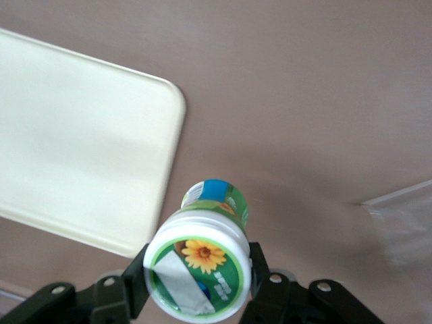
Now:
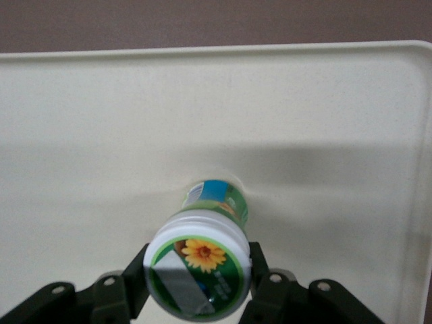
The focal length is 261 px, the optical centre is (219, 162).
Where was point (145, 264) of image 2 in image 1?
on the gripper
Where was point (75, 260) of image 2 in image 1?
out of view
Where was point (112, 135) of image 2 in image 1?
[13, 78]
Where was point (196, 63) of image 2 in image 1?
[64, 54]
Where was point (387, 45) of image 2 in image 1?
[155, 77]
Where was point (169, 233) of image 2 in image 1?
moved
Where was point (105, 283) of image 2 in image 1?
on the gripper
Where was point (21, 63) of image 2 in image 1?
out of view
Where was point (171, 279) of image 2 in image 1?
moved
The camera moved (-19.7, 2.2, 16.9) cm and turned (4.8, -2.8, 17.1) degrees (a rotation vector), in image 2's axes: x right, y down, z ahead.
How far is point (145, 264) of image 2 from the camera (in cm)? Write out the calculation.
Same point in image 1: it moves with the camera, so can't triangulate
Depth by eye ≈ 12.2 cm
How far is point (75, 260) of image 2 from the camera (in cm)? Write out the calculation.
Same point in image 1: out of view, so can't triangulate
Depth by eye ≈ 22.5 cm
